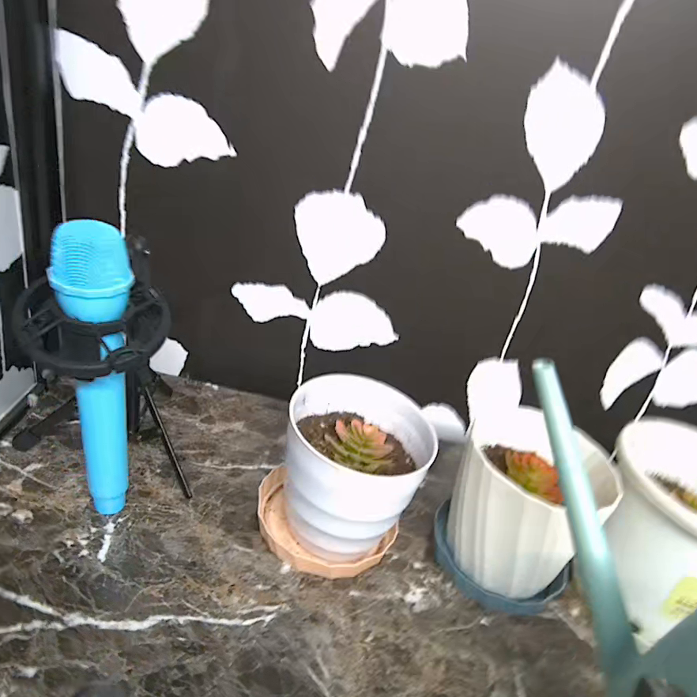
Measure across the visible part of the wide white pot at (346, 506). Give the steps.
Actual size ≈ 15.4 cm
Edge pixels: (355, 557), (365, 377)
Size in pixels = √((365 − 355)² + (557 − 377)²) = 180 px
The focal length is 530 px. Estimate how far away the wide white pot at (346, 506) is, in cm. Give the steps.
Distance = focal length × actual size / size in pixels = 530 × 15.4 / 180 = 45.3 cm
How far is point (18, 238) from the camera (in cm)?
54.7
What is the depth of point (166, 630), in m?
0.389
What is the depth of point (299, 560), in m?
0.453
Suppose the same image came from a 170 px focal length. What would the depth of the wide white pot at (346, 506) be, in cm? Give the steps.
Distance = focal length × actual size / size in pixels = 170 × 15.4 / 180 = 14.5 cm
